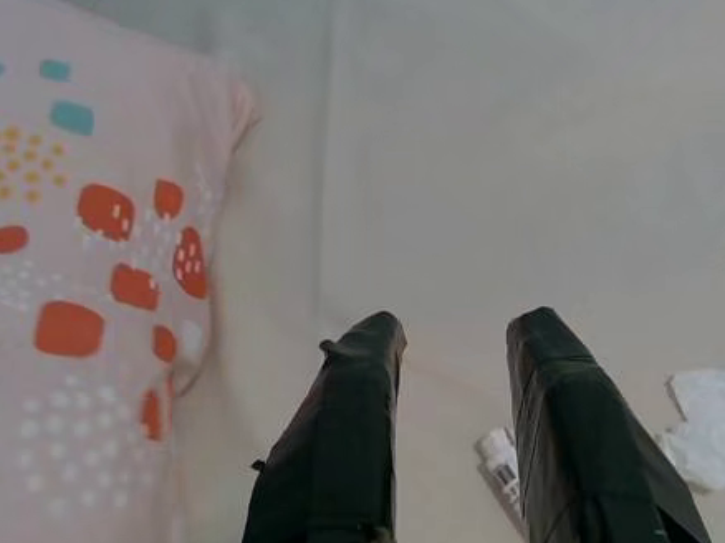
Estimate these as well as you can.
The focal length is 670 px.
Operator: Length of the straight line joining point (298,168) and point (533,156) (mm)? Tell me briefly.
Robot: Estimated: 183mm.
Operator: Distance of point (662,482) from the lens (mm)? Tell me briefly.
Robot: Around 68mm.
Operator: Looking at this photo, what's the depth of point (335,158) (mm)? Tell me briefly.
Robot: It's 534mm away.
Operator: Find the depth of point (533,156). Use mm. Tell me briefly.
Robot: 509mm or so.
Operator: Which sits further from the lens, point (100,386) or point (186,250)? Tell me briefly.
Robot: It would be point (186,250).
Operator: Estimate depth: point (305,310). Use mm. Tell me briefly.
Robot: Approximately 440mm.
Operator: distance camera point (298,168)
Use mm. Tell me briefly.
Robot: I'd estimate 531mm.
